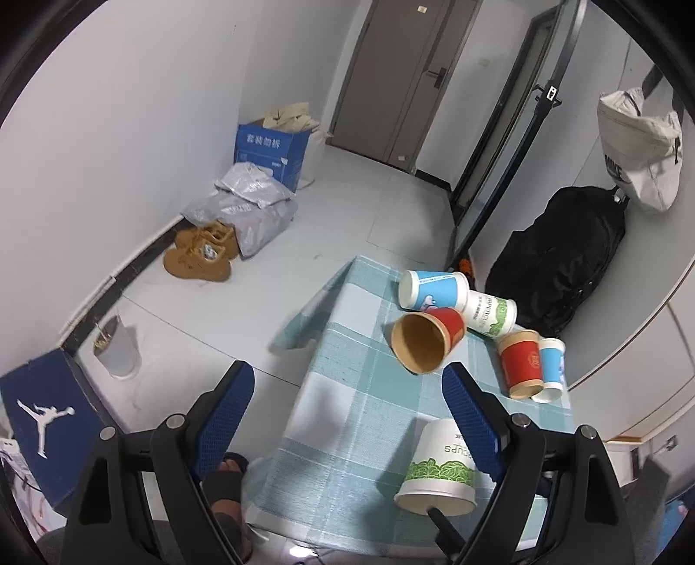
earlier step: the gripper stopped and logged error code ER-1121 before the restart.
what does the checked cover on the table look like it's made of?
it looks like it's made of fabric.

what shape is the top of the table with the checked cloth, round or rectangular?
rectangular

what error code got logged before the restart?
the error code was ER-1121.

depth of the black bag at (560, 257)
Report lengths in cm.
roughly 43.5 centimeters

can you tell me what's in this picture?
a gripper is reaching over a table with a checked cloth and several paper cups, with a hallway floor holding shoes, bags and boxes beside it.

